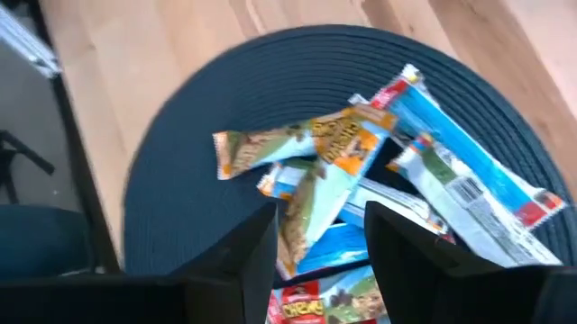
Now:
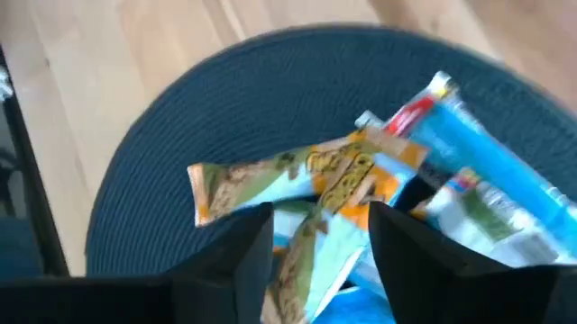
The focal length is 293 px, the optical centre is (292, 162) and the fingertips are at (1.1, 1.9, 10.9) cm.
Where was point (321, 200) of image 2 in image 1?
[321, 155]
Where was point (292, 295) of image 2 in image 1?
[297, 225]
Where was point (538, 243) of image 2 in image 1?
[471, 184]
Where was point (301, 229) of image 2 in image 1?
[305, 178]
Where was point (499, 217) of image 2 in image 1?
[446, 167]
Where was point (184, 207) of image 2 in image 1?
[210, 164]
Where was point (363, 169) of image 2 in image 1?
[352, 133]
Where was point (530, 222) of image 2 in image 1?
[467, 170]
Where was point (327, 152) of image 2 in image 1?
[326, 123]
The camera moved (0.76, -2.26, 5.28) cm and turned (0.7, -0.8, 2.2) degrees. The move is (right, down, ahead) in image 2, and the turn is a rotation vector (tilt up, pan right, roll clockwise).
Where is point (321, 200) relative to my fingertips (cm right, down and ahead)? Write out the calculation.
Same point in image 1: (321, 155)
Lens distortion: small
Without the rotation = (321, 155) rotated by (-0.7, 0.8, -2.2) degrees = (325, 157)
Parallax in y = 157 - 200 = -43 px
Pixels from centre = 157 - 162 = -5 px
Depth = (focal length * move down - pixels from centre * move ahead) / parallax = (293 * (-2.26) - (-5) * 5.28) / (-43) = (-662.18 - (-26.4)) / (-43) = -635.78 / (-43) = 14.8 cm
Right of the camera = (x - centre x) * depth / focal length = (321 - 292) * 14.8 / 293 = 1.5 cm
Down from the camera = (y - centre y) * depth / focal length = (200 - 162) * 14.8 / 293 = 1.9 cm
Offset = (right, down, depth) - fingertips = (1.5, 1.9, 14.8) - (1.1, 1.9, 10.9) = (0.4, 0.0, 3.9) cm
Would the fingertips close on that exact spot? no
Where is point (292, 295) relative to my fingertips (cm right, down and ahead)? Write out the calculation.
Same point in image 1: (297, 225)
Lens distortion: small
Without the rotation = (297, 225) rotated by (-0.7, 0.8, -2.2) degrees = (304, 228)
Parallax in y = 228 - 295 = -67 px
Pixels from centre = 228 - 162 = 66 px
Depth = (focal length * move down - pixels from centre * move ahead) / parallax = (293 * (-2.26) - 66 * 5.28) / (-67) = (-662.18 - 348.48) / (-67) = -1010.66 / (-67) = 15.1 cm
Right of the camera = (x - centre x) * depth / focal length = (292 - 292) * 15.1 / 293 = 0.0 cm
Down from the camera = (y - centre y) * depth / focal length = (295 - 162) * 15.1 / 293 = 6.9 cm
Offset = (right, down, depth) - fingertips = (0.0, 6.9, 15.1) - (1.1, 1.9, 10.9) = (-1.1, 5.0, 4.2) cm
Would the fingertips close on that exact spot? no
